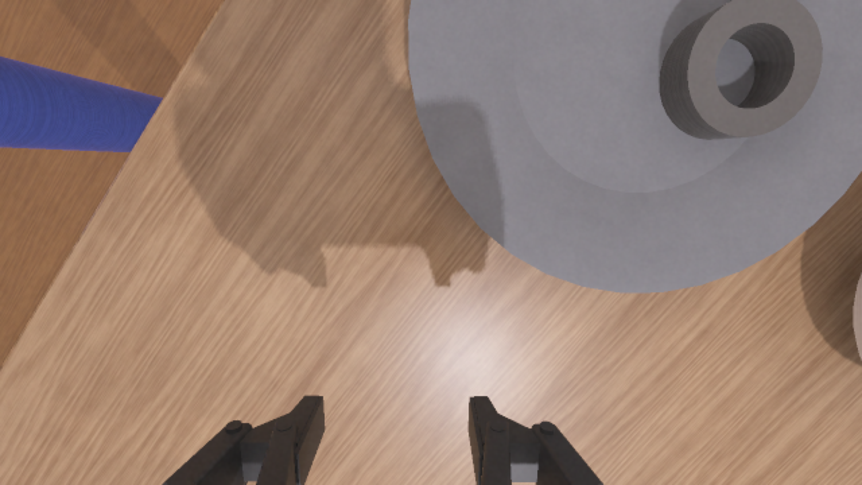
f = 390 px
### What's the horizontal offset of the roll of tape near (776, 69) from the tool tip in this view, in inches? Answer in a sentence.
In the left-right direction, the roll of tape near (776, 69) is displaced from the claw by 6.2 inches right.

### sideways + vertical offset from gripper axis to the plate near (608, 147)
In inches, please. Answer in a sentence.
To center the plate near (608, 147) on the tool axis, the gripper moves 3.7 inches right and 3.7 inches up.

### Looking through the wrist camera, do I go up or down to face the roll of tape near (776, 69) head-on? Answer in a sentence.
In the wrist camera image, pointing straight at the roll of tape near (776, 69) requires the gripper to move up.

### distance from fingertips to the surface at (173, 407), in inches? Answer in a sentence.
Distance from the claw tips to the surface at (173, 407) is estimated at 5.5 inches.

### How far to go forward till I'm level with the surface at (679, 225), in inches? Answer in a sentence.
For the fingertips to be even with the surface at (679, 225), the arm must advance 2.1 inches.

